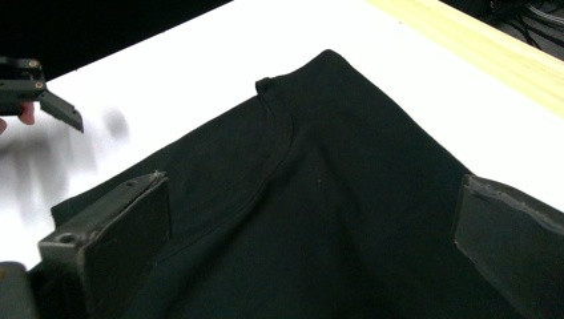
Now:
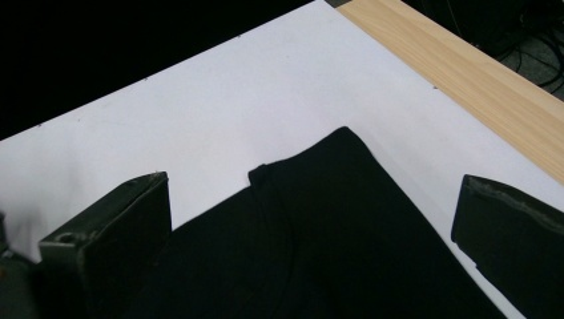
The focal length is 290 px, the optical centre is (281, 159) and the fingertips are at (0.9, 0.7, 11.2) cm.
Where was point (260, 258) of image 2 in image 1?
[267, 137]
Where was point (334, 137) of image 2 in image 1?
[323, 58]
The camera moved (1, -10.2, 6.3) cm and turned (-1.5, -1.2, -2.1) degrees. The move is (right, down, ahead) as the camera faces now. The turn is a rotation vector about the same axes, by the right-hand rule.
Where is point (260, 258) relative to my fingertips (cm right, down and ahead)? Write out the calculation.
Same point in image 1: (267, 137)
Lens distortion: small
With the camera's turn undone = (267, 137) rotated by (1.5, 1.2, 2.1) degrees = (274, 129)
Shift in y = 129 − 258 = -129 px
Pixels from centre = 129 − 159 = -30 px
Depth = (focal length × move down − pixels from centre × move ahead) / shift = (290 × (-10.2) − (-30) × 6.3) / (-129) = (-2958 − (-189)) / (-129) = -2769 / (-129) = 21.5 cm
Right of the camera = (x − centre x) × depth / focal length = (260 − 281) × 21.5 / 290 = -1.6 cm
Down from the camera = (y − centre y) × depth / focal length = (258 − 159) × 21.5 / 290 = 7.3 cm
Offset = (right, down, depth) − fingertips = (-1.6, 7.3, 21.5) − (0.9, 0.7, 11.2) = (-2.5, 6.6, 10.3) cm
Is that point where the fingertips would close? no
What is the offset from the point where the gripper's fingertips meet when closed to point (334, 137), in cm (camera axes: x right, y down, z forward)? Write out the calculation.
Same point in image 1: (323, 58)
Lens distortion: small
With the camera's turn undone = (323, 58) rotated by (1.5, 1.2, 2.1) degrees = (334, 51)
Shift in y = 51 − 137 = -86 px
Pixels from centre = 51 − 159 = -108 px
Depth = (focal length × move down − pixels from centre × move ahead) / shift = (290 × (-10.2) − (-108) × 6.3) / (-86) = (-2958 − (-680.4)) / (-86) = -2277.6 / (-86) = 26.5 cm
Right of the camera = (x − centre x) × depth / focal length = (334 − 281) × 26.5 / 290 = 4.8 cm
Down from the camera = (y − centre y) × depth / focal length = (137 − 159) × 26.5 / 290 = -2.0 cm
Offset = (right, down, depth) − fingertips = (4.8, -2.0, 26.5) − (0.9, 0.7, 11.2) = (3.9, -2.7, 15.3) cm
Is that point where the fingertips would close? no
